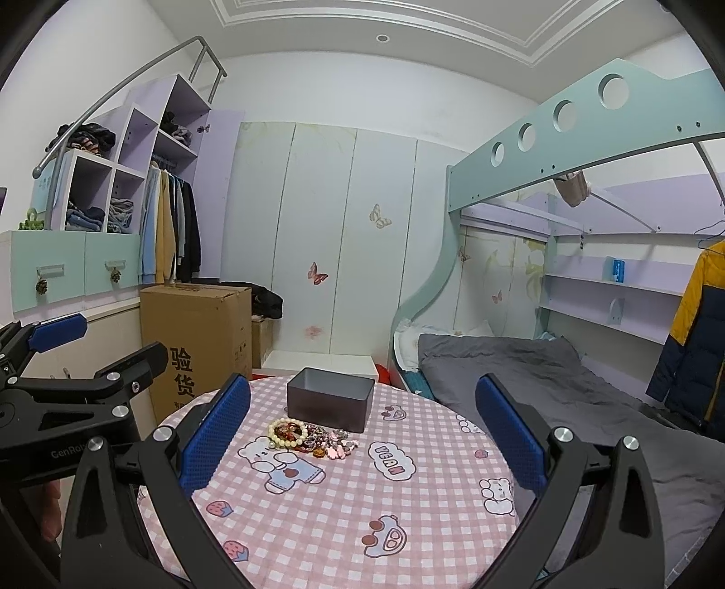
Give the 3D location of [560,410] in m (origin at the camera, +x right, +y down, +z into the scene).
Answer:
(0.765, 0.439, 0.808)

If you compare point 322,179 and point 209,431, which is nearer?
point 209,431

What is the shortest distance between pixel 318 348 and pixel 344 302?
33.1 cm

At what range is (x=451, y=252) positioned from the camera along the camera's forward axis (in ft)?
5.54

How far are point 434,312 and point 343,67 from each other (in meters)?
1.86

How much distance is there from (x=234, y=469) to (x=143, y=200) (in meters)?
1.28

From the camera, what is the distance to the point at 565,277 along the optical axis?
1.51m

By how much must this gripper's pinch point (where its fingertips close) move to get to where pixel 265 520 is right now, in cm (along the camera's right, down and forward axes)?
(-10.7, 21.4, 9.5)

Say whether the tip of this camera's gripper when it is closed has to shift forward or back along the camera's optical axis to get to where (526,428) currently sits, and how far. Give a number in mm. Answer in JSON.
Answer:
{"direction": "back", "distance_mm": 62}

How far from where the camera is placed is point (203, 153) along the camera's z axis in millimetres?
1394

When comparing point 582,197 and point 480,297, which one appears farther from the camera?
point 480,297

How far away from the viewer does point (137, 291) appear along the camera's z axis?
3.270 feet

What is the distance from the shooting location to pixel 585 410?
76.1 cm

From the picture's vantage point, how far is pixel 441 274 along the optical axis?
1.70 metres

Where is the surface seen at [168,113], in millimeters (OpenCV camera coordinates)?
(-1061, -1002, 1019)

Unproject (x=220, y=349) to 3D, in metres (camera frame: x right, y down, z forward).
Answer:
(-0.531, 0.203, 0.954)

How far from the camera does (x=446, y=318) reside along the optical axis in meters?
1.76

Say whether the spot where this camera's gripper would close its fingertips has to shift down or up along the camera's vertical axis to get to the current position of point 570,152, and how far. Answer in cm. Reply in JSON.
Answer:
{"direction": "up", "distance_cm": 47.3}

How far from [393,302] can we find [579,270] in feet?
4.25

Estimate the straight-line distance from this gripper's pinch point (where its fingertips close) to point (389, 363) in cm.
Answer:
165.0

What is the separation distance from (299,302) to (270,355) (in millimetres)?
365

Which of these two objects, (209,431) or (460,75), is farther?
(460,75)

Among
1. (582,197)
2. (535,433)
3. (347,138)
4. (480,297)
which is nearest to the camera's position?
(535,433)

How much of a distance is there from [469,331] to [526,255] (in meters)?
0.71

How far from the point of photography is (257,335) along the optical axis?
1337 mm

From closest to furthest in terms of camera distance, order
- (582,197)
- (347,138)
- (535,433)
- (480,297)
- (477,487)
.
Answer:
1. (535,433)
2. (477,487)
3. (582,197)
4. (347,138)
5. (480,297)

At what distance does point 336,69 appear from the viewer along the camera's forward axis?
4.933 feet
